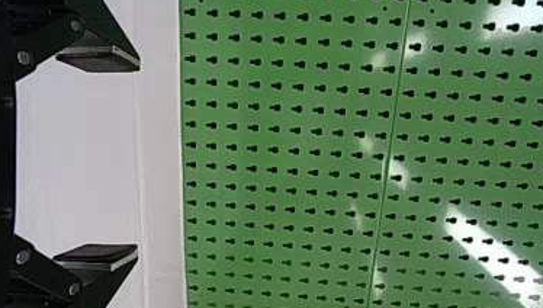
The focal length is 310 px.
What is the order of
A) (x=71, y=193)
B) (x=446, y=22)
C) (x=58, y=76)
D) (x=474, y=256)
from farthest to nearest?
(x=474, y=256)
(x=446, y=22)
(x=71, y=193)
(x=58, y=76)

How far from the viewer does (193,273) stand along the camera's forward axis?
0.827 meters

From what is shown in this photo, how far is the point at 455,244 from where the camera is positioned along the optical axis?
2.483ft

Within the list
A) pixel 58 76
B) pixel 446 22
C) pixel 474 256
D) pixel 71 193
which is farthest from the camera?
pixel 474 256

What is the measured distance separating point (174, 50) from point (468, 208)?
779mm

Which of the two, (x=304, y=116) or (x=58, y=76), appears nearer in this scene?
(x=58, y=76)

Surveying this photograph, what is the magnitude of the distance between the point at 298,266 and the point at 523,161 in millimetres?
591

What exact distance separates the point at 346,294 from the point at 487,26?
709 mm

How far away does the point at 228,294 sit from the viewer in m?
0.829

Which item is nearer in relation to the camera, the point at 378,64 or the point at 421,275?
the point at 378,64

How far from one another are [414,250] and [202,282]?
553mm

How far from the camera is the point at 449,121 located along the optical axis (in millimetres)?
704

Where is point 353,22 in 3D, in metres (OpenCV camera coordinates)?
(0.179, -0.286, 0.680)

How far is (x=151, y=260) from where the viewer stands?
0.680 m

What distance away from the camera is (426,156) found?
28.48 inches

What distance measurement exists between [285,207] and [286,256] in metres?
0.133

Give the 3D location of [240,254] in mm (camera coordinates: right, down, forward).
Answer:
(-80, 261, 807)

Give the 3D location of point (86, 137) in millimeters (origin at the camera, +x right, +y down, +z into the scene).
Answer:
(-250, -22, 427)

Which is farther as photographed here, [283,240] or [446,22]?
[283,240]

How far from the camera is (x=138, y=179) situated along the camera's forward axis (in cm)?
57.6

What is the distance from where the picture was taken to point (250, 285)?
820 millimetres

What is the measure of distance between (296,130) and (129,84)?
371 millimetres

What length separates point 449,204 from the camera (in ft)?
2.432
